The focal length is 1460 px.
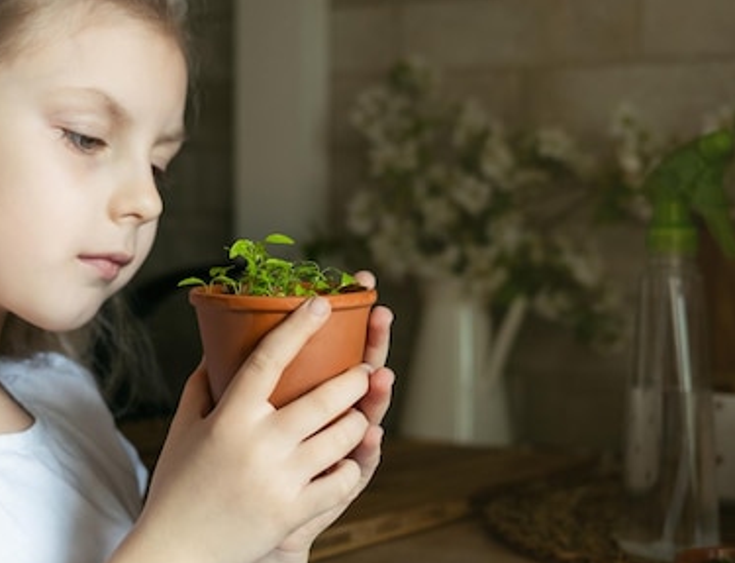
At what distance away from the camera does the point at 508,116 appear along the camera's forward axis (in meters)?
1.74

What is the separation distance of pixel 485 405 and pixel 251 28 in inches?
22.5

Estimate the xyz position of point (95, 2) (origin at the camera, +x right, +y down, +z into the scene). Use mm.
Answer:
(-179, -183, 960)

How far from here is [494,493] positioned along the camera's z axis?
1.41 meters

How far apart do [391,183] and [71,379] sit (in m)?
0.64

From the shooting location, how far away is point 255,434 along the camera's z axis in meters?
0.82

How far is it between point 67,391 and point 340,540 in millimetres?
256

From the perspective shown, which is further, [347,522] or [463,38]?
[463,38]

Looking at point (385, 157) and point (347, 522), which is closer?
point (347, 522)

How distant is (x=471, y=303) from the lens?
167cm

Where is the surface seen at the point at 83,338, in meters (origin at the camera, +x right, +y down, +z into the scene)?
(-0.24, 0.05, 1.26)

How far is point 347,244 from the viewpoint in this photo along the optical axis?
1.81m

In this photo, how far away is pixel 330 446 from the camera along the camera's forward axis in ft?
2.76

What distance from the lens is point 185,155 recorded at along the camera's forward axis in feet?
6.46

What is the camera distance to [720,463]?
1342mm

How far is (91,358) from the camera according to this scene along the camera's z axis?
127cm

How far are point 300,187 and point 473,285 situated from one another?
0.32 metres

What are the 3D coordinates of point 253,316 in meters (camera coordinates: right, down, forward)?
(-0.06, 0.02, 0.82)

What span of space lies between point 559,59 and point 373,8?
273 millimetres

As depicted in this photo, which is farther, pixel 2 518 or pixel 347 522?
pixel 347 522

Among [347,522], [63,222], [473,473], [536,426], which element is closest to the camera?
[63,222]

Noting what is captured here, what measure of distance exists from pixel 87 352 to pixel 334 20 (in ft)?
2.46

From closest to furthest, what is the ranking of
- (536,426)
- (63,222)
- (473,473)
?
(63,222) → (473,473) → (536,426)
